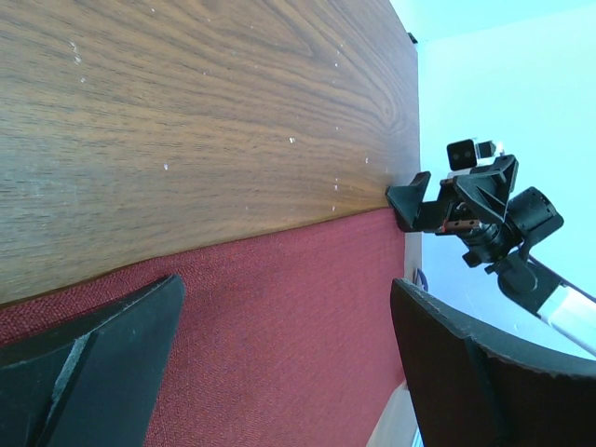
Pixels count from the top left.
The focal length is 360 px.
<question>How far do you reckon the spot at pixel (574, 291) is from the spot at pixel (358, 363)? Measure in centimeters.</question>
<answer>I get 30.7 cm.</answer>
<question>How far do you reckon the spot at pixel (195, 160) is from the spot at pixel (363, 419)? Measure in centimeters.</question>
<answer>I get 33.7 cm.</answer>
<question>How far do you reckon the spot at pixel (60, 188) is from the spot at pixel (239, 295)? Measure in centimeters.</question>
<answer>I get 10.3 cm.</answer>
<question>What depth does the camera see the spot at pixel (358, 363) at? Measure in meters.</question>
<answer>The spot at pixel (358, 363) sits about 0.366 m away.</answer>
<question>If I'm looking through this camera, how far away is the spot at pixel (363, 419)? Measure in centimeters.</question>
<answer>The camera is 38.0 cm from the spot at pixel (363, 419).</answer>
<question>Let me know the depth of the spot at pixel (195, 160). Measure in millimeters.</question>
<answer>165 mm.</answer>
